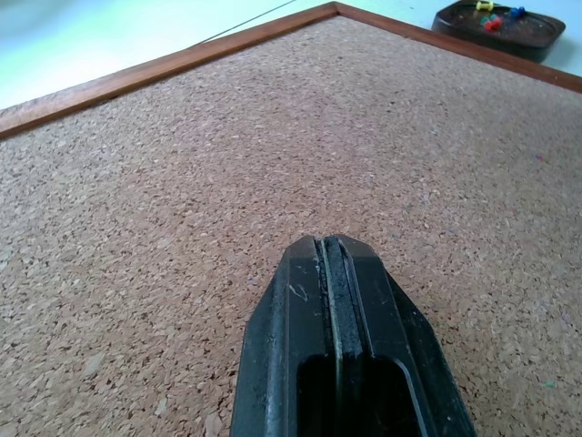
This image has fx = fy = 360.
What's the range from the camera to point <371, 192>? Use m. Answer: 0.135
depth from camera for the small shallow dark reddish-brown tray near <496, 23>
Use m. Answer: 0.267
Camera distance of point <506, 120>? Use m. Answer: 0.176
